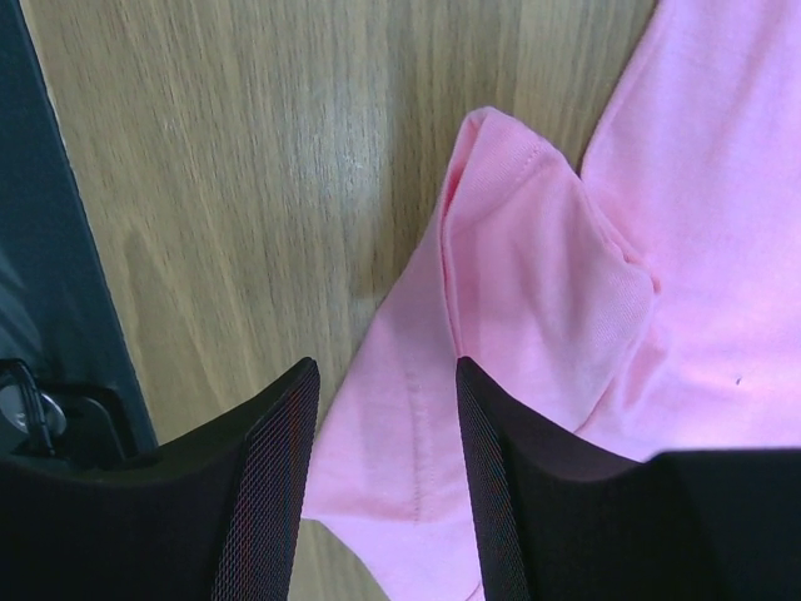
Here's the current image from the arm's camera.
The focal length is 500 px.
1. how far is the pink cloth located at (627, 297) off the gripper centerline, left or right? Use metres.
0.067 m right
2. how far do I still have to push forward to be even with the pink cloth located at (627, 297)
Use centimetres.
0.6 cm
